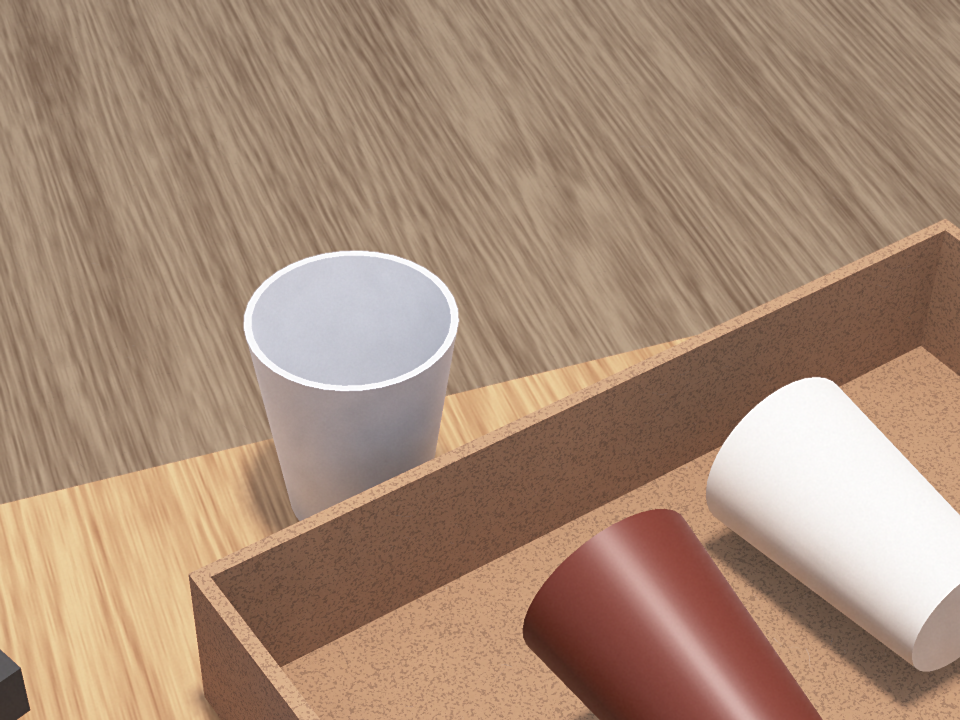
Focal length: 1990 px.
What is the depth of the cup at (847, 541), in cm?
81.6
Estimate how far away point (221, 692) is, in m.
0.788
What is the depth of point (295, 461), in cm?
84.6
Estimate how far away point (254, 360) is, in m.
0.820
